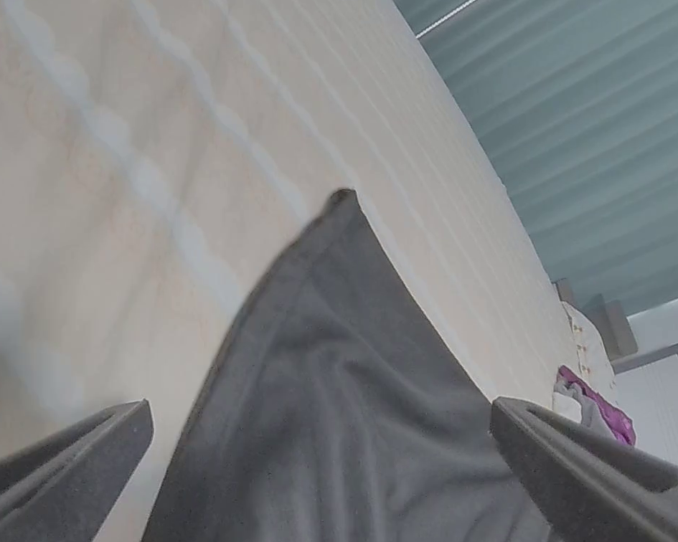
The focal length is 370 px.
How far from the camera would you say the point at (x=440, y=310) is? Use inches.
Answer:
13.7
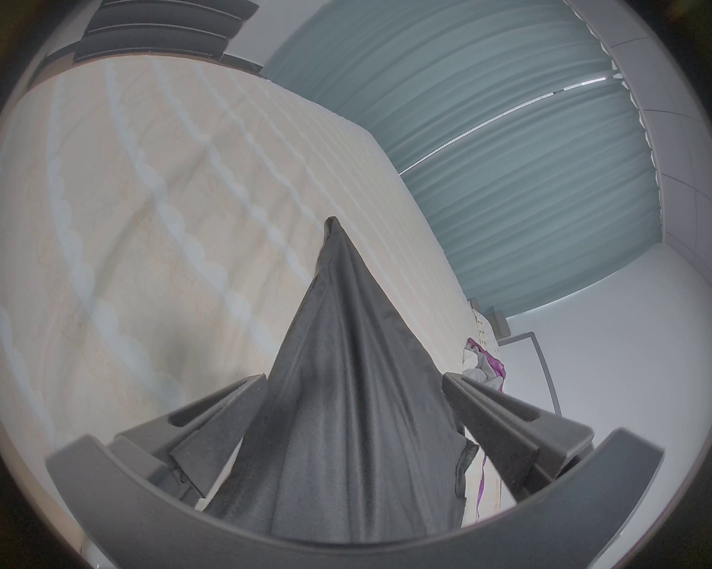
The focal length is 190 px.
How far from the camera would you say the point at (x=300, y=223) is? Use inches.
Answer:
8.9
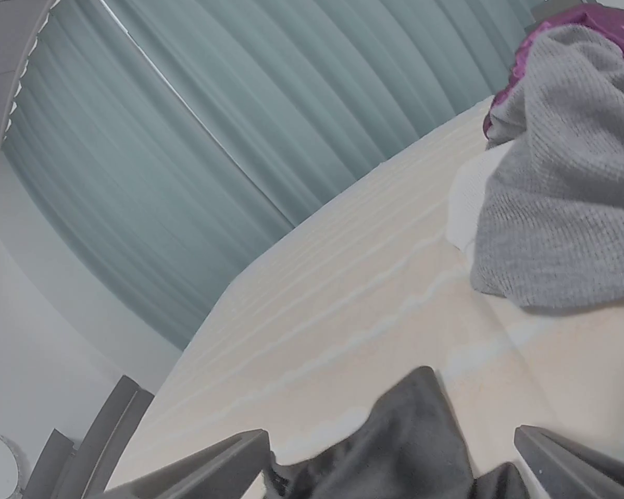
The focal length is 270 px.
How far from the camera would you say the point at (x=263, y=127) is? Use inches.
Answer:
52.9
